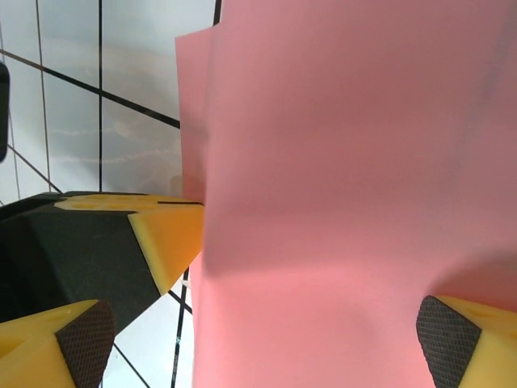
[request] Going 16 millimeters along the direction the fingers point: short of the creased salmon-pink paper at (359, 119) still? Return JSON.
[reply] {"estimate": true}
[request] Is the gripper currently to the right of the creased salmon-pink paper at (359, 119), so that it must move left? Return JSON.
[reply] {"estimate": false}
[request] Vertically, in the tool's frame, how far is it from the tool tip's line to the creased salmon-pink paper at (359, 119) (mm)? Return JSON. Positive means down.
[reply] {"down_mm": -50}
